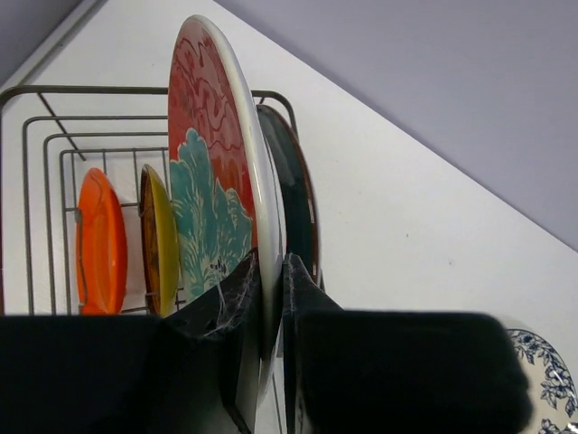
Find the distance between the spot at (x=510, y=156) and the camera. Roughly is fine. 50 centimeters
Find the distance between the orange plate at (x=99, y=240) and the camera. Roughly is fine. 30 centimeters
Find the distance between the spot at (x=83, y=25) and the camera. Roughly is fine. 42 centimeters
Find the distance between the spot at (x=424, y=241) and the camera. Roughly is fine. 51 centimeters
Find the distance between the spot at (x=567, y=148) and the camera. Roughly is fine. 44 centimeters
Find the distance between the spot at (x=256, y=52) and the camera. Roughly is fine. 49 centimeters
